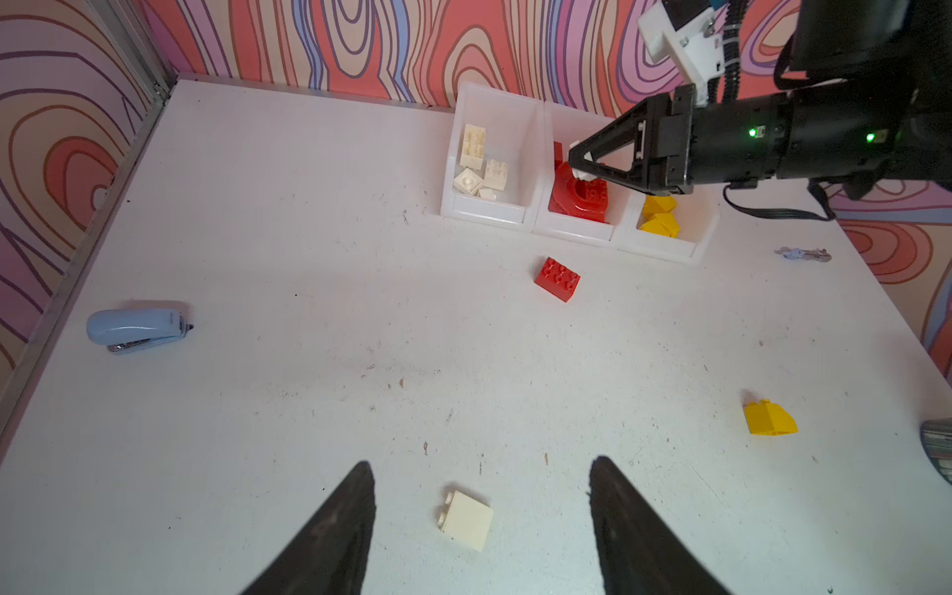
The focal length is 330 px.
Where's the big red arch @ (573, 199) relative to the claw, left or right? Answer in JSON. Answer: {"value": "right"}
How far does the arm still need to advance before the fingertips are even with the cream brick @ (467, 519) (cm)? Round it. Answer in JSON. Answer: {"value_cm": 11}
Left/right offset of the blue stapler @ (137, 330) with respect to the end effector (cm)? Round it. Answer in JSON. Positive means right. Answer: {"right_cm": -29}
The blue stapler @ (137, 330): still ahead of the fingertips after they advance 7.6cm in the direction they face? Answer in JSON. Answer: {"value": true}
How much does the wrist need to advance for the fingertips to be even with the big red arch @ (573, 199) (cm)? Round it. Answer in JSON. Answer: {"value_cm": 39}
